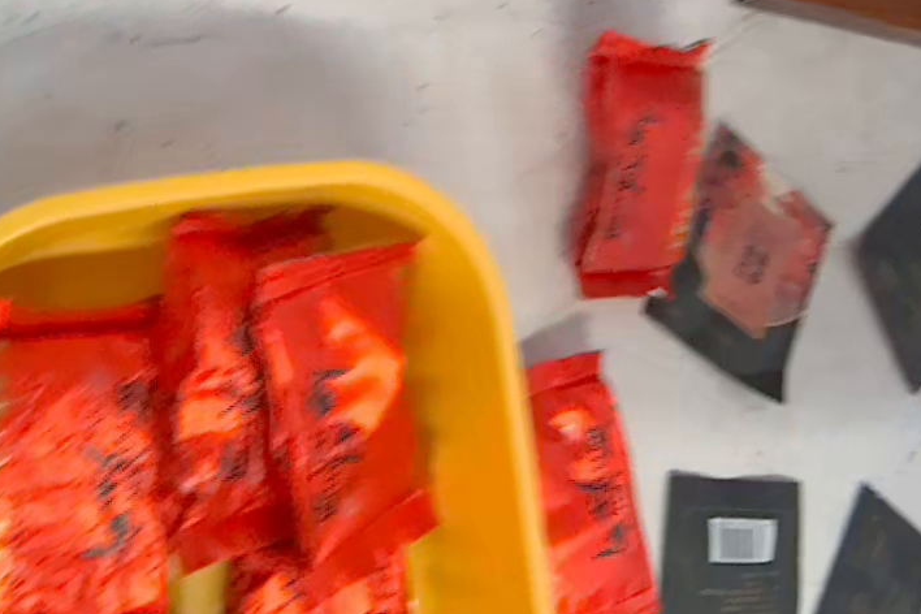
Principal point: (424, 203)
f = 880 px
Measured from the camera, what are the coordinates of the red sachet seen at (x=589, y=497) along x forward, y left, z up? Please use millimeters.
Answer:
327, -68, -103
